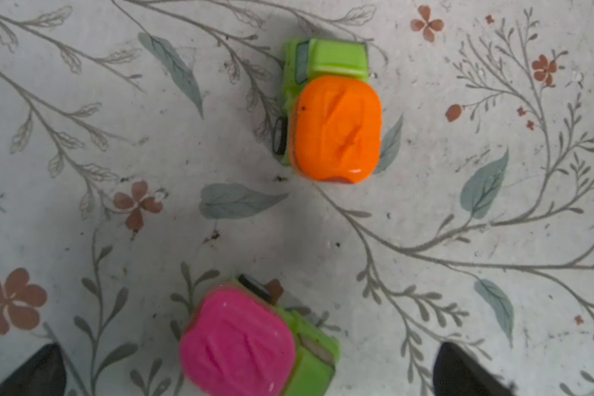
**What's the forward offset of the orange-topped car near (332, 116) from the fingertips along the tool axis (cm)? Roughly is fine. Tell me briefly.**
Approximately 4 centimeters.

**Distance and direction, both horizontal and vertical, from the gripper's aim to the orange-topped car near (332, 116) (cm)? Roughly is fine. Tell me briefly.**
The move is 3 centimeters to the right and 5 centimeters up.

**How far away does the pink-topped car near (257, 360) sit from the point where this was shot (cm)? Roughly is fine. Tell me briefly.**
10 centimeters or so.

